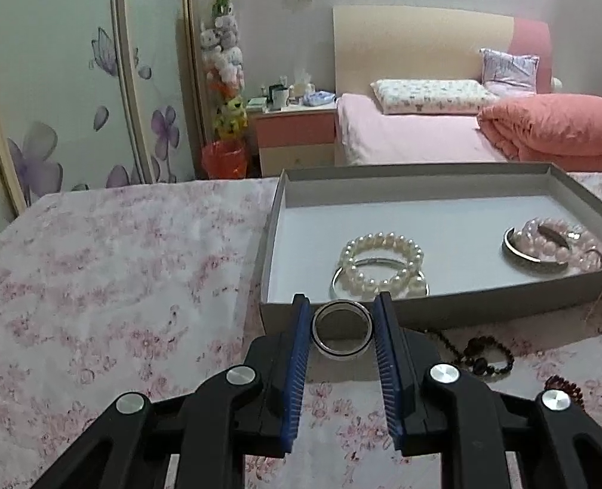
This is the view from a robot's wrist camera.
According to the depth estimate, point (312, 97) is 200.2 centimetres from the camera.
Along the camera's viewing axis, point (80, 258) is 33.5 centimetres out.
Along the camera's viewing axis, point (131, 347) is 23.6 centimetres out.
